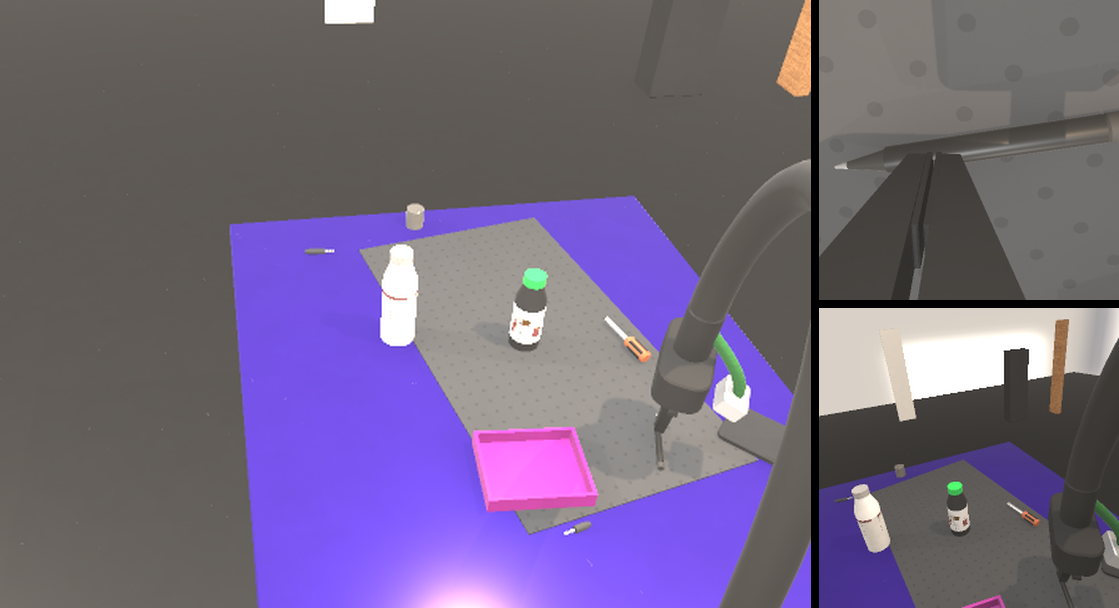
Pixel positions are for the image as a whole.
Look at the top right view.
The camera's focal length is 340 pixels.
What is the depth value of the pen at pixel <1012, 140>? Roughly is fine. Spell it out.
ten centimetres
Find the distance between the surface at <1013, 195> and the camera. Roughly is fine. Spell it out.
twelve centimetres
How far would I have to move to get from the surface at <1013, 195> to the pen at pixel <1012, 140> in a straight line? Roughly is fine. Spell it out.
three centimetres
What is the depth value of the surface at <1036, 89>? Roughly is fine. Spell it out.
ten centimetres
How far off is the surface at <978, 69> from whoever took this picture? Roughly is fine. Spell it out.
ten centimetres
How far away does the surface at <1063, 30> sit from the point where this was shot? Roughly is fine. Spell it out.
nine centimetres
